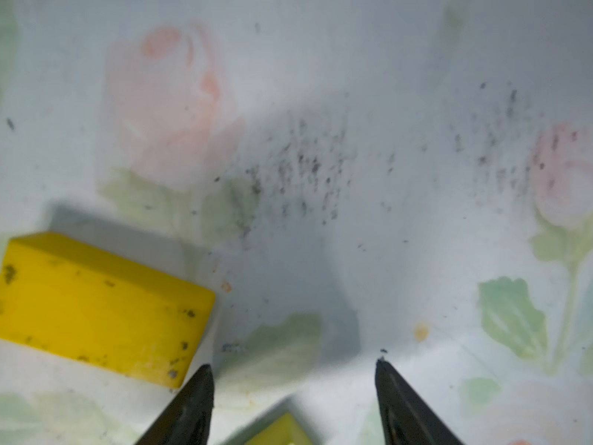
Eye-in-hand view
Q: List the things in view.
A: A yellow block, part of another yellow object, two dark gripper fingertips and a floral-patterned surface with dark marks.
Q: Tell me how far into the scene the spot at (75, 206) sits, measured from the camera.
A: About 8.2 cm.
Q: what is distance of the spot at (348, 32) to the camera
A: About 8.9 cm.
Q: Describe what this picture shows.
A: A close-up view looks down on a pale, scuffed surface with a faded floral pattern, with a yellow block at the left, part of another yellow object at the bottom edge, and two dark gripper fingertips.
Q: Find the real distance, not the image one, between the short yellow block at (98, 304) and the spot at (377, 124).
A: Best guess: 10.9 cm.
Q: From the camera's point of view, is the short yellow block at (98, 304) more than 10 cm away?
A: No
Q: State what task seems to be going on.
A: The gripper seems to be handling yellow blocks, though the exact task isn't clear.
